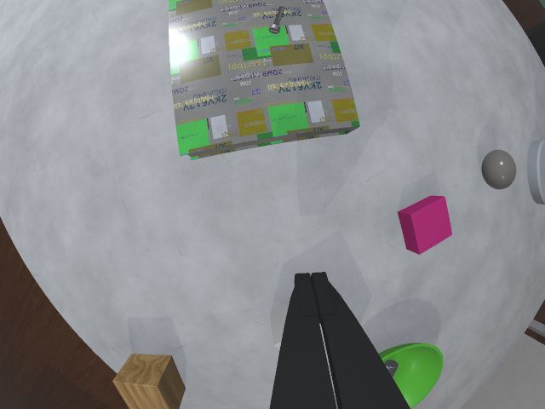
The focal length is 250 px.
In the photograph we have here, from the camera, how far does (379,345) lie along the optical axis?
0.20m

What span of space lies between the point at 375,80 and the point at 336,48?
0.05 meters

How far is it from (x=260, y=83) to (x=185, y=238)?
0.12 metres

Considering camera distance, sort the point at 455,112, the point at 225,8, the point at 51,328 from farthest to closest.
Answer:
the point at 51,328 → the point at 455,112 → the point at 225,8

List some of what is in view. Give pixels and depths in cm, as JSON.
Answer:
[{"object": "block", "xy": [425, 223], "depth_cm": 16.6}, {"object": "bowl", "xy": [415, 369], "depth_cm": 19.2}, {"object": "ball", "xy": [498, 169], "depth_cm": 15.9}, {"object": "bolt", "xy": [277, 21], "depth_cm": 13.8}, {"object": "book", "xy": [255, 75], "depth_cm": 14.5}]

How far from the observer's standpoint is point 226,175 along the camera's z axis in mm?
175

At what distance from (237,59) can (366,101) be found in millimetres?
106

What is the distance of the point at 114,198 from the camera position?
17.1cm

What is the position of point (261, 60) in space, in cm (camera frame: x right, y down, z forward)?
(-0.7, -9.5, 14.4)

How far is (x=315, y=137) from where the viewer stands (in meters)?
0.18

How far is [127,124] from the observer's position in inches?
6.58

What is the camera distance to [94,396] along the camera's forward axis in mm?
945

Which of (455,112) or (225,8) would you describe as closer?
(225,8)

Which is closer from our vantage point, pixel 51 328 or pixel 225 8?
pixel 225 8

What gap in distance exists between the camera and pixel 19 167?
0.16 meters

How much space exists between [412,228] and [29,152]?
361 millimetres

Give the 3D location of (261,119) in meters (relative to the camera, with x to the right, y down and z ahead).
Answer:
(-0.007, -0.053, 0.147)

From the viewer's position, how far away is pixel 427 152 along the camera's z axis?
0.605ft
